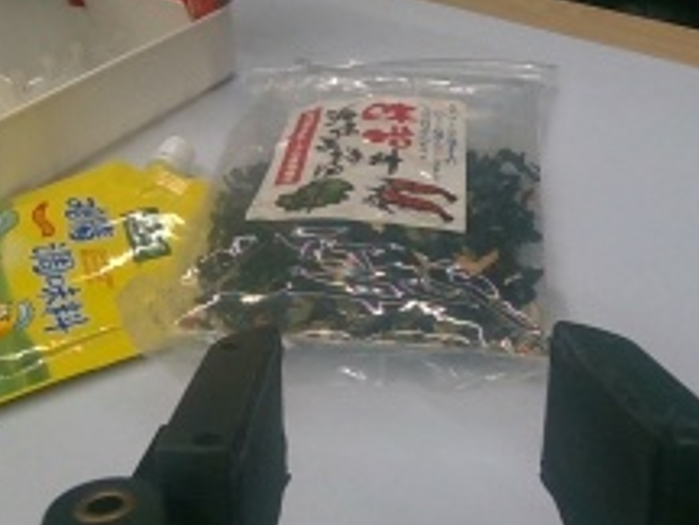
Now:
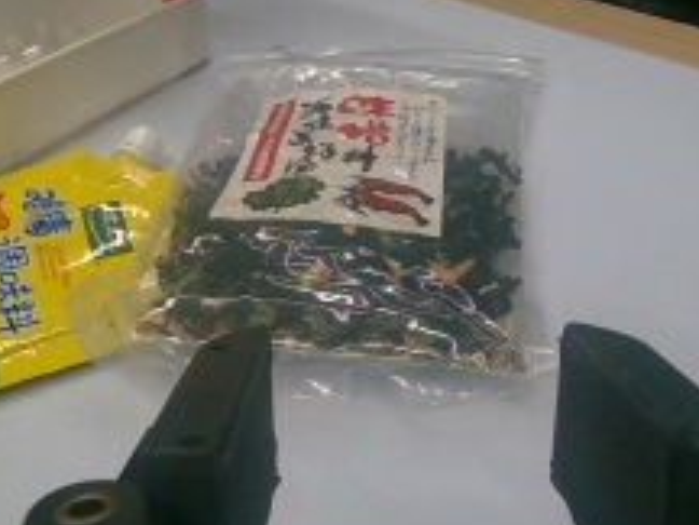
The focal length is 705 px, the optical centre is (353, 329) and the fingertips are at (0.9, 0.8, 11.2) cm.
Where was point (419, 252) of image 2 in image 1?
[445, 246]
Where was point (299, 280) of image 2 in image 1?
[332, 274]
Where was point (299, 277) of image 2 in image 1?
[332, 272]
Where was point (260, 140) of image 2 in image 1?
[289, 147]
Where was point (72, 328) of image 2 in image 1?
[120, 325]
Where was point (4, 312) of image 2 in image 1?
[54, 312]
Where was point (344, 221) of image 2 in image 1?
[373, 220]
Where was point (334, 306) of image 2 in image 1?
[367, 298]
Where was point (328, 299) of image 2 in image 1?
[361, 292]
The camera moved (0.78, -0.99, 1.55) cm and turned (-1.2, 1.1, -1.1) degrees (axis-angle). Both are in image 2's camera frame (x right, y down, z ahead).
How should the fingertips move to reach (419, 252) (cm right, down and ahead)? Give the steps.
In image 1: (445, 246)
Lens distortion: small
Corrected for the turn = (445, 246) rotated by (1.2, -1.1, 1.1) degrees = (433, 233)
Parallax in y = 233 - 252 = -19 px
Pixels from centre = 233 - 329 = -96 px
Depth = (focal length · move down - pixels from centre · move ahead) / parallax = (705 · (-0.99) - (-96) · 1.55) / (-19) = (-697.95 - (-148.8)) / (-19) = -549.15 / (-19) = 28.9 cm
Right of the camera = (x - centre x) · depth / focal length = (419 - 353) · 28.9 / 705 = 2.7 cm
Down from the camera = (y - centre y) · depth / focal length = (252 - 329) · 28.9 / 705 = -3.2 cm
Offset = (right, down, depth) - fingertips = (2.7, -3.2, 28.9) - (0.9, 0.8, 11.2) = (1.8, -4.0, 17.7) cm
Between the fingers? no
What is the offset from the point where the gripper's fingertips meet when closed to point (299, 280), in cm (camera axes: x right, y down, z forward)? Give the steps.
In image 1: (332, 274)
Lens distortion: small
Corrected for the turn = (332, 274) rotated by (1.2, -1.1, 1.1) degrees = (320, 259)
Parallax in x = 320 - 299 = 21 px
Pixels from centre = 320 - 353 = -33 px
Depth = (focal length · move right - pixels from centre · move ahead) / parallax = (705 · 0.78 - (-33) · 1.55) / 21 = (549.9 - (-51.15)) / 21 = 601.05 / 21 = 28.6 cm
Right of the camera = (x - centre x) · depth / focal length = (299 - 353) · 28.6 / 705 = -2.2 cm
Down from the camera = (y - centre y) · depth / focal length = (280 - 329) · 28.6 / 705 = -2.0 cm
Offset = (right, down, depth) - fingertips = (-2.2, -2.0, 28.6) - (0.9, 0.8, 11.2) = (-3.1, -2.8, 17.4) cm
Between the fingers? no
